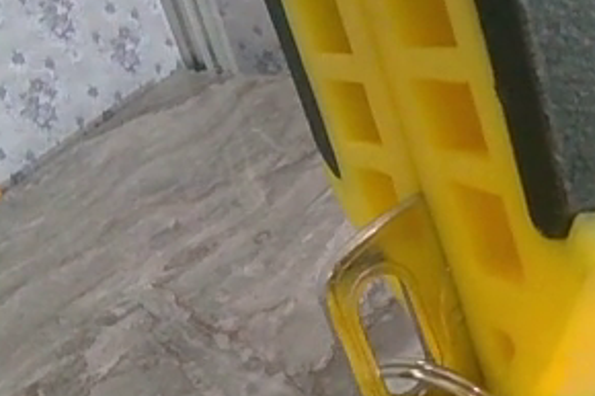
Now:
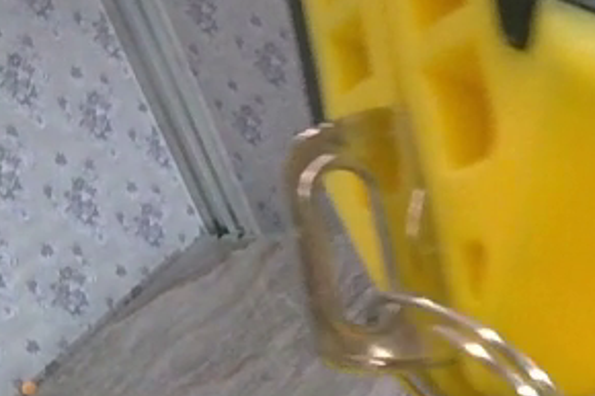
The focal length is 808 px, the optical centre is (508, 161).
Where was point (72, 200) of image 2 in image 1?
[47, 10]
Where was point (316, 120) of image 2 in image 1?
moved
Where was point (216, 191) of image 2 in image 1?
[196, 25]
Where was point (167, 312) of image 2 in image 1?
[138, 136]
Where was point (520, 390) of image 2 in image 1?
moved
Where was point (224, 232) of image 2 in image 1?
[202, 68]
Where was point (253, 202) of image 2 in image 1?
[233, 40]
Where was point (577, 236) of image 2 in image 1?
moved
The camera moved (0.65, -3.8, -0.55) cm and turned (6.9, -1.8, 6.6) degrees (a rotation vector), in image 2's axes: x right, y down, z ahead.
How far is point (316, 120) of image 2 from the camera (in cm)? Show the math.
In image 1: it moved, so can't triangulate
Depth ~ 9.8 cm
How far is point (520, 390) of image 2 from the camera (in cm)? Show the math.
In image 1: it moved, so can't triangulate
Depth ~ 7.4 cm
